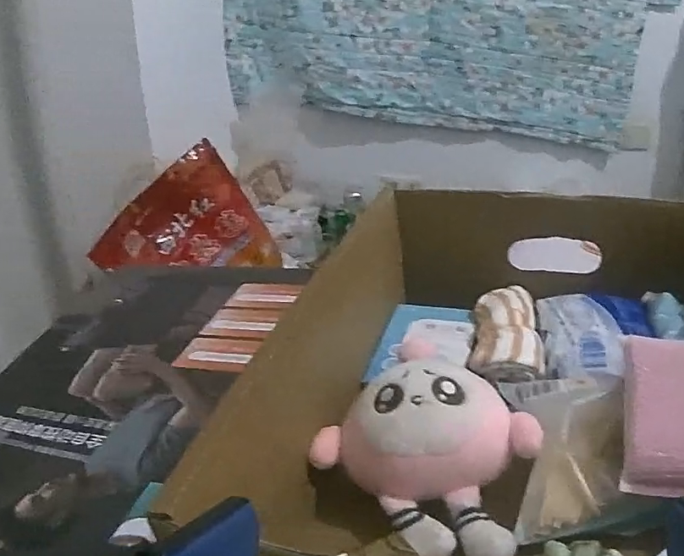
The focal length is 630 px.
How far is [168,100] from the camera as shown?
60.41 inches

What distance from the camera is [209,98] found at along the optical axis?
5.904ft

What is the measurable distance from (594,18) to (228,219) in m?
1.188

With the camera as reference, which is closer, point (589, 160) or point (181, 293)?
point (181, 293)

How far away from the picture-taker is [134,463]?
0.506 meters

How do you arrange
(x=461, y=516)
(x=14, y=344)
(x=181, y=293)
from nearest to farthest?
(x=461, y=516) → (x=181, y=293) → (x=14, y=344)

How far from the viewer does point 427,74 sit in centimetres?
182.7

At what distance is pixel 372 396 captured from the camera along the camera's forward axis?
35.5 centimetres

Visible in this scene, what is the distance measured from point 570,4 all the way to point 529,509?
173.2cm

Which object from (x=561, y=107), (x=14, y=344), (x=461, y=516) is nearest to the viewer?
(x=461, y=516)

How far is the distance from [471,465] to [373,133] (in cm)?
171.2

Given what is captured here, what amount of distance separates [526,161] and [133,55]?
120.6cm

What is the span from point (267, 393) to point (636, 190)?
187.5cm

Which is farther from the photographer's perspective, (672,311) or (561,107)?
(561,107)

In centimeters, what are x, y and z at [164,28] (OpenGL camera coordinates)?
(-47.0, 63.8, -149.0)

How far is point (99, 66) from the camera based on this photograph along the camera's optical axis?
1.385 m

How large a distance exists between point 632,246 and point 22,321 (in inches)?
54.63

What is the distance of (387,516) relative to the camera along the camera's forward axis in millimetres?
350

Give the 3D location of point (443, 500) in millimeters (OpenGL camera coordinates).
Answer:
(54, -123, -333)

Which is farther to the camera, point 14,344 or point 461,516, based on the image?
point 14,344

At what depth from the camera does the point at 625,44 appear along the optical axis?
1676mm

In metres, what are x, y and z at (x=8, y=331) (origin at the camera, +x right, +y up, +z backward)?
(-0.801, -0.100, -1.358)

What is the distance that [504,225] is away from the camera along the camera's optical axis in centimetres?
52.4
